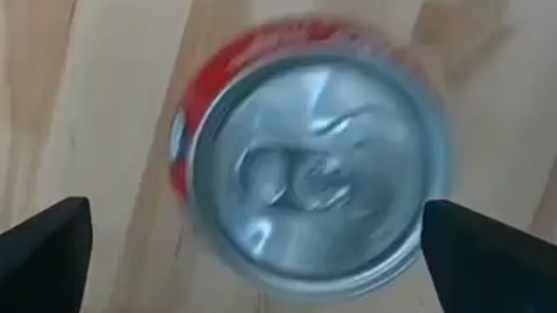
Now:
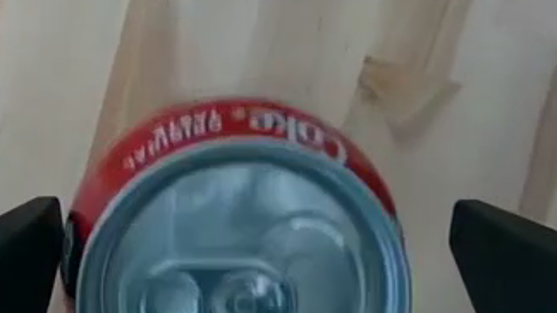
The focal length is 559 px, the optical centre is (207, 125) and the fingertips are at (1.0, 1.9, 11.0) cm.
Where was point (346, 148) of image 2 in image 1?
[410, 58]
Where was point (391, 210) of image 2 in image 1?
[442, 109]
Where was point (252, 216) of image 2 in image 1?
[328, 109]
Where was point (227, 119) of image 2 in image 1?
[314, 31]
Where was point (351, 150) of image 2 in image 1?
[414, 60]
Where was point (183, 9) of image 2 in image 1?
out of view
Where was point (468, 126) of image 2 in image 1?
[519, 66]
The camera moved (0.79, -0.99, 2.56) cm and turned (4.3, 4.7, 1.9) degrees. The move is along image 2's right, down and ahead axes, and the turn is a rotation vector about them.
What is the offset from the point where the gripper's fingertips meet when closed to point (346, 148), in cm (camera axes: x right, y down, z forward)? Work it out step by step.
In image 1: (410, 58)
Lens distortion: small
With the camera's turn undone = (410, 58) rotated by (-4.3, -4.7, -1.9) degrees = (357, 96)
Disparity in y = 96 - 148 = -52 px
Pixels from centre = 96 - 125 = -29 px
Depth = (focal length * move down - pixels from centre * move ahead) / disparity = (559 * (-0.99) - (-29) * 2.56) / (-52) = (-553.41 - (-74.24)) / (-52) = -479.17 / (-52) = 9.2 cm
Right of the camera = (x - centre x) * depth / focal length = (346 - 207) * 9.2 / 559 = 2.3 cm
Down from the camera = (y - centre y) * depth / focal length = (148 - 125) * 9.2 / 559 = 0.4 cm
From the fingertips = (right, down, depth) - fingertips = (2.3, 0.4, 9.2) - (1.0, 1.9, 11.0) = (1.3, -1.5, -1.8) cm
Would the fingertips close on that exact spot? no
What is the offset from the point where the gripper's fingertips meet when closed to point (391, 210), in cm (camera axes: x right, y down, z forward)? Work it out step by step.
In image 1: (442, 109)
Lens distortion: small
With the camera's turn undone = (442, 109) rotated by (-4.3, -4.7, -1.9) degrees = (390, 144)
Disparity in y = 144 - 210 = -66 px
Pixels from centre = 144 - 125 = 19 px
Depth = (focal length * move down - pixels from centre * move ahead) / disparity = (559 * (-0.99) - 19 * 2.56) / (-66) = (-553.41 - 48.64) / (-66) = -602.05 / (-66) = 9.1 cm
Right of the camera = (x - centre x) * depth / focal length = (391 - 207) * 9.1 / 559 = 3.0 cm
Down from the camera = (y - centre y) * depth / focal length = (210 - 125) * 9.1 / 559 = 1.4 cm
From the fingertips = (right, down, depth) - fingertips = (3.0, 1.4, 9.1) - (1.0, 1.9, 11.0) = (2.0, -0.5, -1.9) cm
Would the fingertips close on that exact spot? maybe
